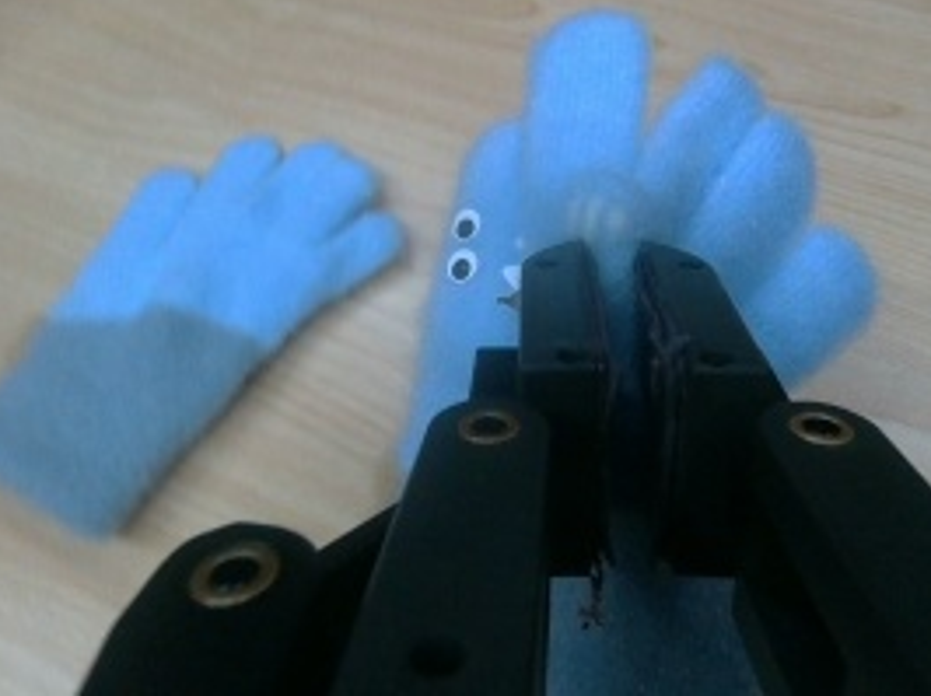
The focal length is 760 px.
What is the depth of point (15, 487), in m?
0.183
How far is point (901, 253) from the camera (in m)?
0.228
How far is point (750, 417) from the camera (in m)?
0.076
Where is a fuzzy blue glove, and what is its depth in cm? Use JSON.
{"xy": [232, 250], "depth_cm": 22.3}
